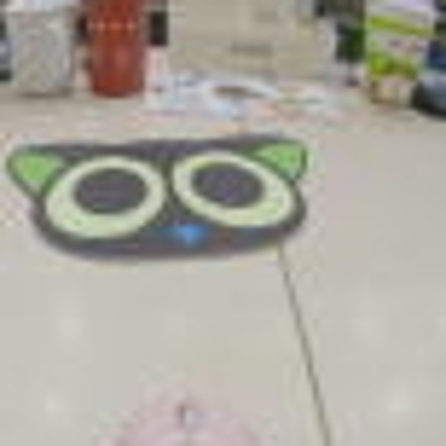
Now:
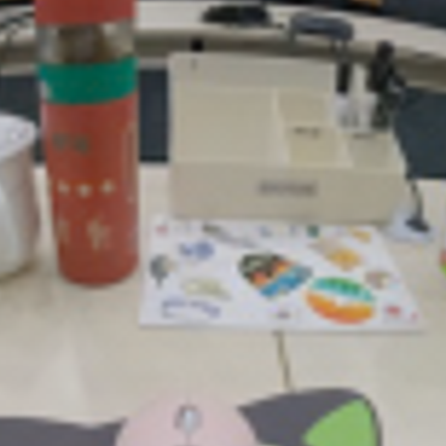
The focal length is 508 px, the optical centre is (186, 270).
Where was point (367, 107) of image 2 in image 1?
[310, 0]
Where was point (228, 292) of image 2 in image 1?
[207, 100]
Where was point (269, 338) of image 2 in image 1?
[233, 117]
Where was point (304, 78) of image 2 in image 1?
out of view
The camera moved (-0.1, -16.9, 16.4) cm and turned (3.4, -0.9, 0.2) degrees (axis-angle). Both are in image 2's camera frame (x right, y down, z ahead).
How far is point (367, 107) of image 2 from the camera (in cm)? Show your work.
Match in image 1: (310, 0)
Lens distortion: too large to triangulate
Depth by eye ≈ 45.1 cm
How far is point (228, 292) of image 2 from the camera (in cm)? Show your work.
Match in image 1: (207, 100)
Lens distortion: too large to triangulate
Depth by eye ≈ 37.1 cm
